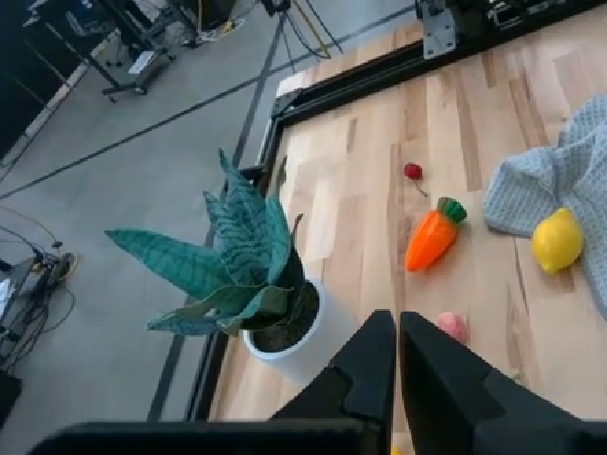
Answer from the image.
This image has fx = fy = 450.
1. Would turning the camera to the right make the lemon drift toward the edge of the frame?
no
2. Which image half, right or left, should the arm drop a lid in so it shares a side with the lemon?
right
